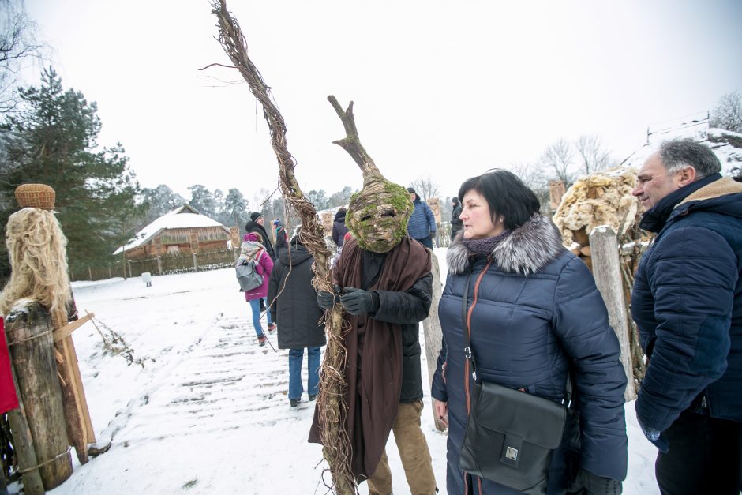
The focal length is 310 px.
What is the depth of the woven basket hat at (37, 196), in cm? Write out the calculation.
Endpoints: (14, 194), (55, 197)
Real size ≈ 37.5 cm
Size in the image = √((55 - 14)² + (197 - 194)²) = 41 px
Distance = focal length × real size / size in the image = 310 × 37.5 / 41 = 283.5 cm
